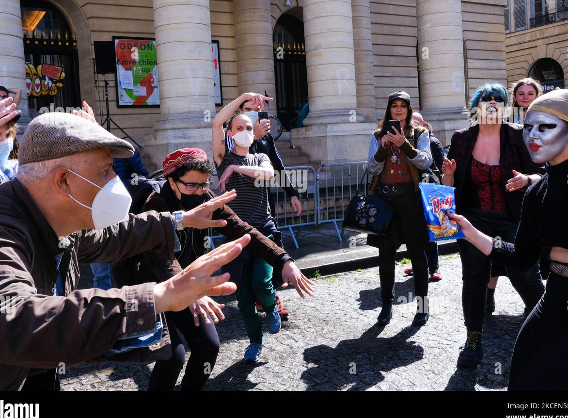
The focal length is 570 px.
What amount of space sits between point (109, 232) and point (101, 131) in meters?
0.74

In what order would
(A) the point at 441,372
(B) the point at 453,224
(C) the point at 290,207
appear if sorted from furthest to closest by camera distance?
(C) the point at 290,207
(A) the point at 441,372
(B) the point at 453,224

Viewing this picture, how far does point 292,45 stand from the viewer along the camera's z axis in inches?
720

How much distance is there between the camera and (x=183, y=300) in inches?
63.7

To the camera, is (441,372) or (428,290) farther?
(428,290)

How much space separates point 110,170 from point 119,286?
4.06 ft

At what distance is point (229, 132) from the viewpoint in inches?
216

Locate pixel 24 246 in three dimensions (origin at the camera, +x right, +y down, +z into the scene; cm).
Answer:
(-80, 12, 177)

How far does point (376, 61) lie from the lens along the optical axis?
19367mm

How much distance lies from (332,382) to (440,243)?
4.98 meters

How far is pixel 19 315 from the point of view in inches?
57.6

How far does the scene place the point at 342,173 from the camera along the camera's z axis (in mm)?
9875

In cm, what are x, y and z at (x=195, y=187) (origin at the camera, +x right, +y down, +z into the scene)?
(-59, -14, 379)

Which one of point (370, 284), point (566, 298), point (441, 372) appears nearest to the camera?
point (566, 298)

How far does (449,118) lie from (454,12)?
293cm

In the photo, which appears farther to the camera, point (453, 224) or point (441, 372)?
point (441, 372)

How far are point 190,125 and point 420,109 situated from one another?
11361 mm

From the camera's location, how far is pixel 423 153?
5.39 meters

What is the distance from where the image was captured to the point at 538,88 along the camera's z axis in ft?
17.8

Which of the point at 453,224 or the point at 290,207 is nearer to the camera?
the point at 453,224

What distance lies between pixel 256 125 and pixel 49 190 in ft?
14.2

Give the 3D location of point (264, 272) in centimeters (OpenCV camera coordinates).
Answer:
(-16, 52, 470)

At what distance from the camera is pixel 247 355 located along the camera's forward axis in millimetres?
4583
